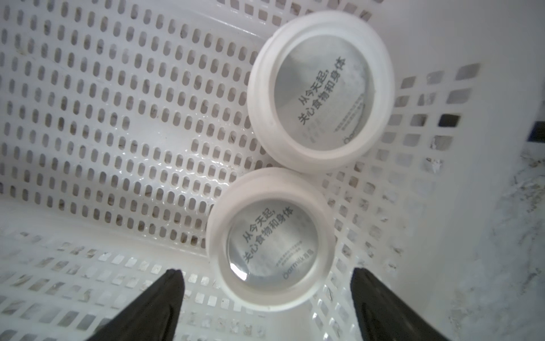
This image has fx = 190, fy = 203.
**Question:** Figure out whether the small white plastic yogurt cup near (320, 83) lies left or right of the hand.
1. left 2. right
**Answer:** 2

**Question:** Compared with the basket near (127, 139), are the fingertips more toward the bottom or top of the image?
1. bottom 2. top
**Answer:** 1

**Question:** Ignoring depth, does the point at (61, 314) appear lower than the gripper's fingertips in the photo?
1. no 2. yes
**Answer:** 2

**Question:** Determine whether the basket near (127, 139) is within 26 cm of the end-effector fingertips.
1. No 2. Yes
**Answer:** 2

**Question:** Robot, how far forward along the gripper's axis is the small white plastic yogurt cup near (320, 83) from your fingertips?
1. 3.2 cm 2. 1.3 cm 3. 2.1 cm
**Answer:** 1

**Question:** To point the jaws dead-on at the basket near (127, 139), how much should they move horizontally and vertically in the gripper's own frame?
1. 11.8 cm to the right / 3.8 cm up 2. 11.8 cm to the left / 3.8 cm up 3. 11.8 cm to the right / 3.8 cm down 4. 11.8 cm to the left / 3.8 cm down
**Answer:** 2

